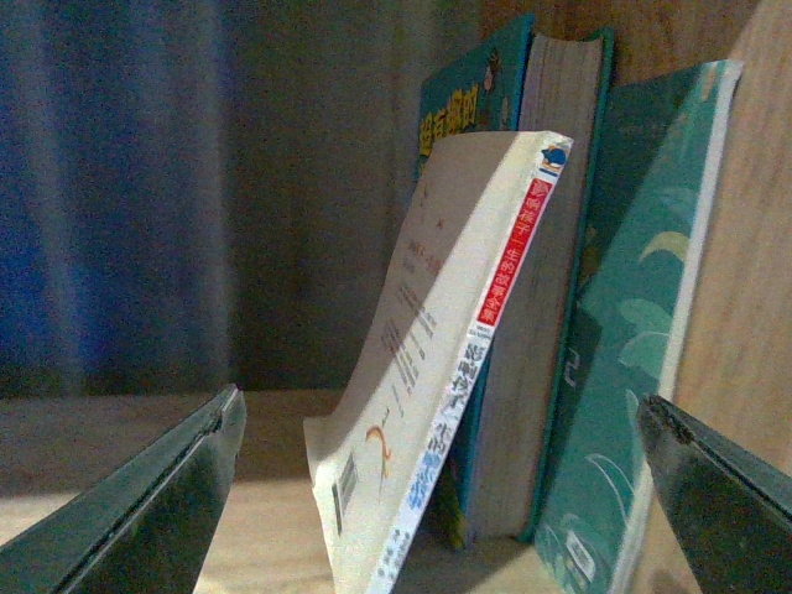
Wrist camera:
1. In the direction the gripper is pointing, how far off is the teal-covered book at 632,370?
Around 0.067 m.
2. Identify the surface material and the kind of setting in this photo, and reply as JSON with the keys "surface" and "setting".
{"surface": "light wood-look board", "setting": "shelf or similar wooden furniture"}
3. how far left or right do the fingers have to go to be in line with the teal-covered book at 632,370
0.078 m to the right.
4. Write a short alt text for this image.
A robot gripper's dark fingers are open in front of a few upright books leaning beside a wooden panel.
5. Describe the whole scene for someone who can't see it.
A few books stand on a light wood-look surface, leaning toward a wooden panel on the right. The nearest has a pale cover and a spine with a red label and Chinese characters, while those behind it have teal and green covers. Two dark gripper fingers reach in from the lower corners, and the background on the left is dark and bluish.
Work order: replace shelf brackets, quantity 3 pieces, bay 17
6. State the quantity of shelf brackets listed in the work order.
3 pieces
